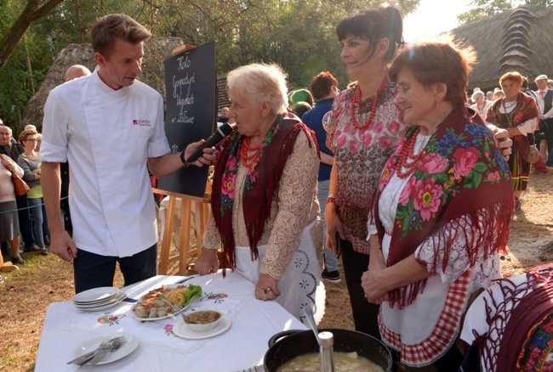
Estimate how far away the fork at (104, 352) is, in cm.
135.4
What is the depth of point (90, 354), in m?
1.341
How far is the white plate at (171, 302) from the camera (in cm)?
165.4
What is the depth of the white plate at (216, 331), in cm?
151.9
